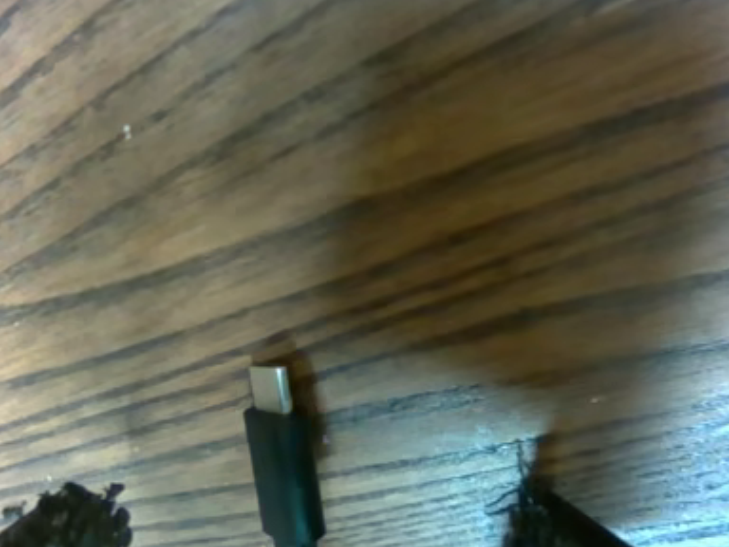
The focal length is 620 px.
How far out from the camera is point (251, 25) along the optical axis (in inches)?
3.19

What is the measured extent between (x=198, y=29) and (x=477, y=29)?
36mm

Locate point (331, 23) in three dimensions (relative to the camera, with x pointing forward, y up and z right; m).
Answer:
(0.079, 0.032, -0.004)

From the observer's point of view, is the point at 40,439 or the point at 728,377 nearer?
the point at 728,377

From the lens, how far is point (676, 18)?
2.89 inches

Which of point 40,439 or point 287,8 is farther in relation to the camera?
point 40,439

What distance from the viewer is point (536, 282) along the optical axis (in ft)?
0.281

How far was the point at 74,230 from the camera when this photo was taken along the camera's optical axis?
9.6cm

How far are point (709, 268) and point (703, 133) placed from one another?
17mm

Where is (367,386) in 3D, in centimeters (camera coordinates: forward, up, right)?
(9.6, -1.8, 0.0)

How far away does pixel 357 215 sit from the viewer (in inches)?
3.42

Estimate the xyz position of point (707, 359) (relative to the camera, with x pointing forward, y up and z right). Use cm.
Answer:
(8.6, -1.2, 4.6)

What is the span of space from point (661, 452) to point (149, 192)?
85 millimetres

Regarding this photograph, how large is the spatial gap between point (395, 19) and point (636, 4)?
2.8 centimetres

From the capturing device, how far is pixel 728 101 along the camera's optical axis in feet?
0.247

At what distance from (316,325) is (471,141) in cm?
3.5

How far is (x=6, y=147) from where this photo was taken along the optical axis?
9.3cm

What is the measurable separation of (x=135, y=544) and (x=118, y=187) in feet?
0.239

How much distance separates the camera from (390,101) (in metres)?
0.081

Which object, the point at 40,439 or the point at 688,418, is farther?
the point at 40,439

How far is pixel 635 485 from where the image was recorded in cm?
9.4
